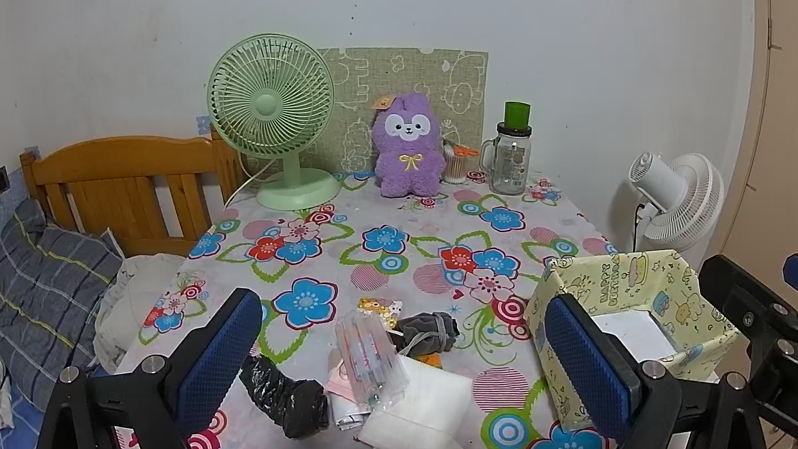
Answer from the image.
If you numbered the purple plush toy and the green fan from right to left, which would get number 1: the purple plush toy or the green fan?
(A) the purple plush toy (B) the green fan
A
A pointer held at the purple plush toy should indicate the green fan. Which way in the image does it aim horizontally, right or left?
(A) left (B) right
A
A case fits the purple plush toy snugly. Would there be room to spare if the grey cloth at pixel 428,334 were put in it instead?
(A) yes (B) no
A
